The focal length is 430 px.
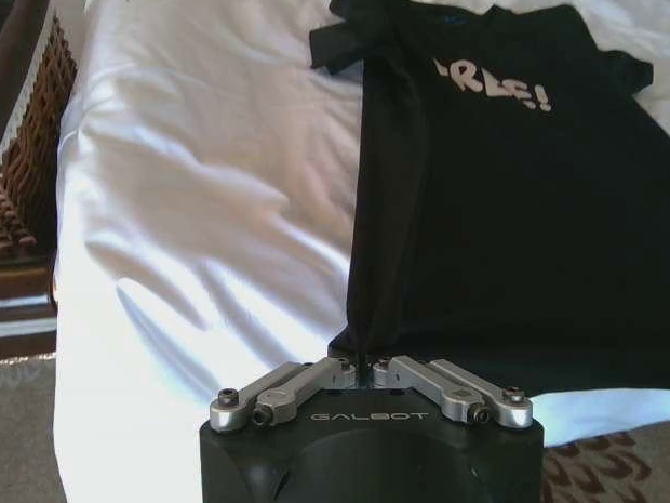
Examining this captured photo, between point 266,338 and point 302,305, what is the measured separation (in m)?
0.032

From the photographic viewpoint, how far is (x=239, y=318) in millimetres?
272

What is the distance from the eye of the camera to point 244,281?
283 millimetres

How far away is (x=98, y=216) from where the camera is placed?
28.6cm

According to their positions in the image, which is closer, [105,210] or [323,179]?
[105,210]

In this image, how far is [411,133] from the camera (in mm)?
395

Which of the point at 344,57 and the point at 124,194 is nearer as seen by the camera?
the point at 124,194

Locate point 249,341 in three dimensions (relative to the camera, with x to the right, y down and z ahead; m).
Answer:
(-0.054, 0.057, 0.269)

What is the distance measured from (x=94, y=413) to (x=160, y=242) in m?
0.111

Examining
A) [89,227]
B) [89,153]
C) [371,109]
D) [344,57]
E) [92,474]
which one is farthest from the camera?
[344,57]

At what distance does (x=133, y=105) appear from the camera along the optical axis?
34.4cm

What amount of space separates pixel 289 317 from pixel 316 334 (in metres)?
0.021

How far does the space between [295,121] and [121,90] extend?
0.146m

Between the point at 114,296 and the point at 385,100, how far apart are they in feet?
1.003

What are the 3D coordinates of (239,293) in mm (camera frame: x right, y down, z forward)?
(-63, 28, 278)

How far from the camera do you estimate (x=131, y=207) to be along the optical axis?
29.2cm

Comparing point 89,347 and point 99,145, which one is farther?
point 99,145

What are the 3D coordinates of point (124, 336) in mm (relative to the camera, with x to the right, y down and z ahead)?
(-129, 52, 259)

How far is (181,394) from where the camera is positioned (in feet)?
0.840

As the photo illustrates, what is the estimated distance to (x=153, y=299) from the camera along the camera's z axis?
0.266 metres

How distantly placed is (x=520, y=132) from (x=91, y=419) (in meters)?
0.464

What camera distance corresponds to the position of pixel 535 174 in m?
0.432

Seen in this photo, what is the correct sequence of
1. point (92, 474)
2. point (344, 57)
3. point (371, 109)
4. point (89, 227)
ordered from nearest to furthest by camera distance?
point (92, 474)
point (89, 227)
point (371, 109)
point (344, 57)
